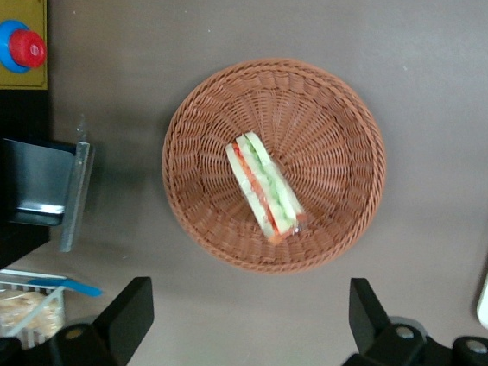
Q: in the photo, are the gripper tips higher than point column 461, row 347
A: Yes.
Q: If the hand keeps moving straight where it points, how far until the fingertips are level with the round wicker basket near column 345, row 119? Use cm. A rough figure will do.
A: Around 29 centimeters to go.
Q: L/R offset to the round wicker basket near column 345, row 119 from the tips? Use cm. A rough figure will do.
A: From here, 10 centimeters right.
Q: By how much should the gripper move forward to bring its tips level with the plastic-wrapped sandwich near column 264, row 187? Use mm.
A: About 251 millimeters, forward only.
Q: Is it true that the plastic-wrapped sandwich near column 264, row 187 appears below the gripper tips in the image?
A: No.
